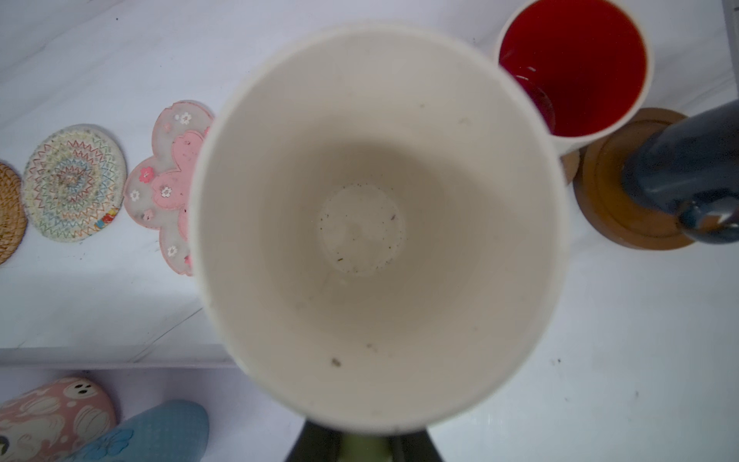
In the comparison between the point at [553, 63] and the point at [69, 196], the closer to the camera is the point at [553, 63].
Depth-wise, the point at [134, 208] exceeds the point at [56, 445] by 2.4 inches.
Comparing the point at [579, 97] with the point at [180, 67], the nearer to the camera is the point at [579, 97].
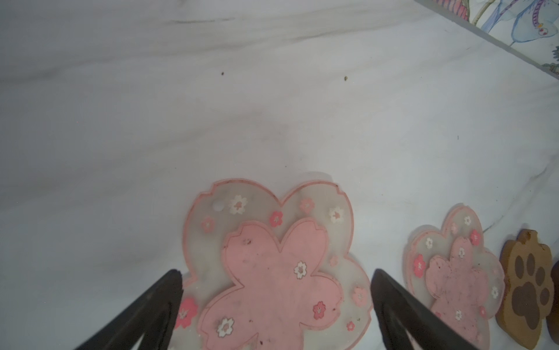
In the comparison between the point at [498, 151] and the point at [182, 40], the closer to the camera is the point at [182, 40].
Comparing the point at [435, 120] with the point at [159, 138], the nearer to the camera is the point at [159, 138].
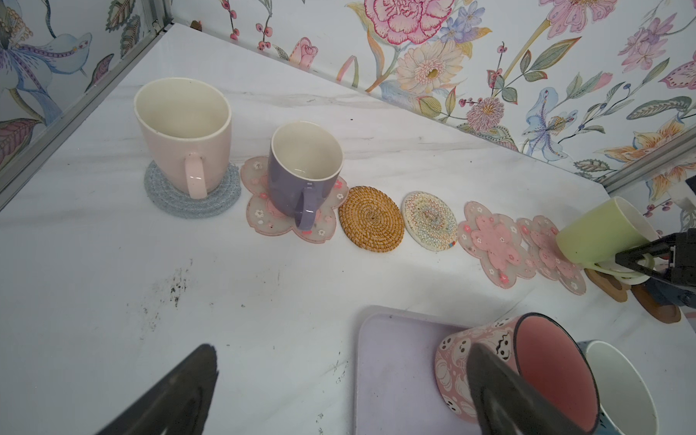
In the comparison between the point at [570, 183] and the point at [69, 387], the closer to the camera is the point at [69, 387].
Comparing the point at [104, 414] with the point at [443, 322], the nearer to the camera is the point at [104, 414].
